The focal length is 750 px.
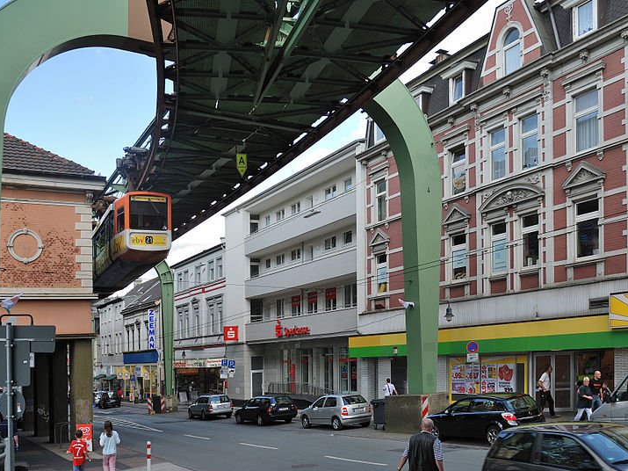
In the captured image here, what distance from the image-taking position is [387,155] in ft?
124

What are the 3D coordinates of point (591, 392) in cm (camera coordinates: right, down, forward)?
(809, 457, 2169)

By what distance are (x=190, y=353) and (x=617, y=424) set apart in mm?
58926

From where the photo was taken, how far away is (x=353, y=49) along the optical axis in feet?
55.3

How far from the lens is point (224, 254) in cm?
5943

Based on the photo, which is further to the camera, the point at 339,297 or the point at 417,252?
the point at 339,297

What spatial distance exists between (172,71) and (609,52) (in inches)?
596

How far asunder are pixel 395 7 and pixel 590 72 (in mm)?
13085

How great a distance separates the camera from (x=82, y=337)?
24.1m

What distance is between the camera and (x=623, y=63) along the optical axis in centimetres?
2417

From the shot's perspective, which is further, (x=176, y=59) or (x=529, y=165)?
(x=529, y=165)

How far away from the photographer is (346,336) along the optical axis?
137ft

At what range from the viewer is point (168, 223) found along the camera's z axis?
2701 cm

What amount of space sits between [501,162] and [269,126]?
39.2ft

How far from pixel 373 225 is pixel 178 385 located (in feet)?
116

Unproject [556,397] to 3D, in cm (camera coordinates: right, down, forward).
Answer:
(880, 588, 2703)

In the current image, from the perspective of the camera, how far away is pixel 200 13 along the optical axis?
1488 cm

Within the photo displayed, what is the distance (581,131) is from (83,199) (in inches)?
674

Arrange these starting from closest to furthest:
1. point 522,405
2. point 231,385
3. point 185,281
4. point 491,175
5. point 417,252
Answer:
point 522,405
point 417,252
point 491,175
point 231,385
point 185,281

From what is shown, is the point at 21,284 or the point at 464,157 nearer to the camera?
the point at 21,284

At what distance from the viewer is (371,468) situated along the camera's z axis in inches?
682

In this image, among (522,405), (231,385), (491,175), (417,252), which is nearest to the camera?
(522,405)

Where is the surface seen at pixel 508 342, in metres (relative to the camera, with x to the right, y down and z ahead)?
(7.42, 4.06, 28.33)
